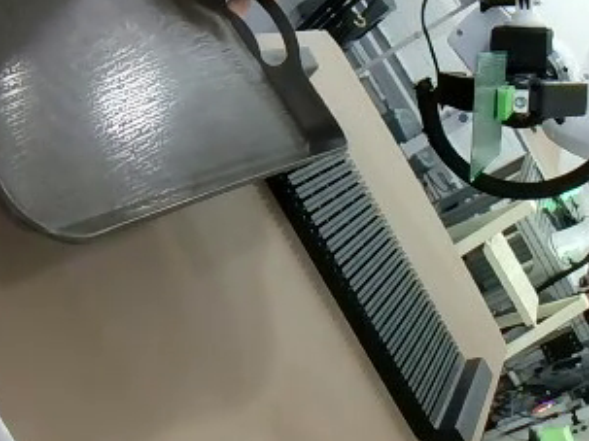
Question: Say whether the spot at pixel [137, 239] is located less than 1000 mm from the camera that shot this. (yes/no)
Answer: Yes.

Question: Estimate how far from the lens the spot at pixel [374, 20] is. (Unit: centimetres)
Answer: 354.0 cm.

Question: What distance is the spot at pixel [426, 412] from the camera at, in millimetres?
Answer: 721 mm.

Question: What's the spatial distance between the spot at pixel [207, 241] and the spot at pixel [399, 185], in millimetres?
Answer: 487 mm.

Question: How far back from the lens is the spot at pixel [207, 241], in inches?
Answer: 23.4 in.

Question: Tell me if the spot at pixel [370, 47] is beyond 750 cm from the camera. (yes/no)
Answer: No.

